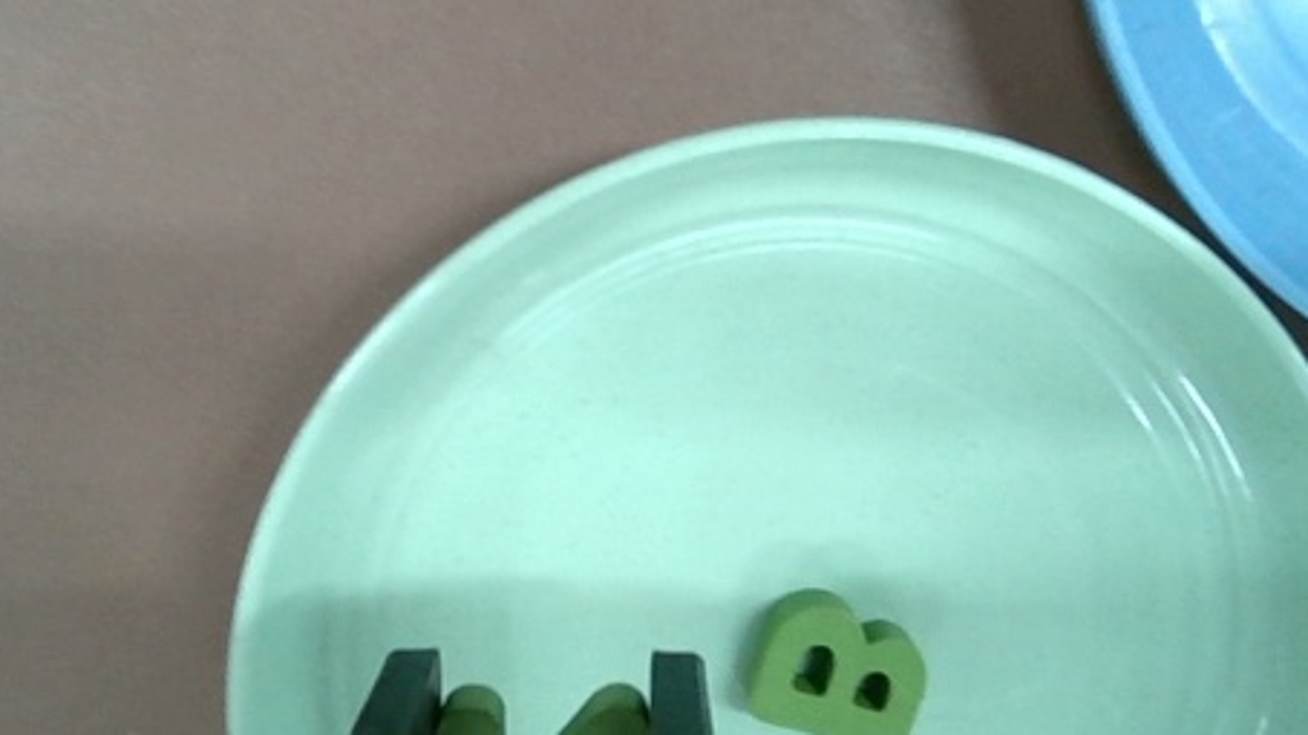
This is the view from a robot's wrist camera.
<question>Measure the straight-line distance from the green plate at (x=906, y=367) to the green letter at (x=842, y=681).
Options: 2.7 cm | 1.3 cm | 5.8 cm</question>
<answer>5.8 cm</answer>
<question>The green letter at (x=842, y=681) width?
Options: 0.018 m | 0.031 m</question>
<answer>0.031 m</answer>
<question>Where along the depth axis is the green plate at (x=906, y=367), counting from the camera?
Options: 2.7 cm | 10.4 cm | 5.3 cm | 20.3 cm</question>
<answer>20.3 cm</answer>
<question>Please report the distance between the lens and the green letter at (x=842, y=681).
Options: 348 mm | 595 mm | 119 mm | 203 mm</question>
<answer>203 mm</answer>
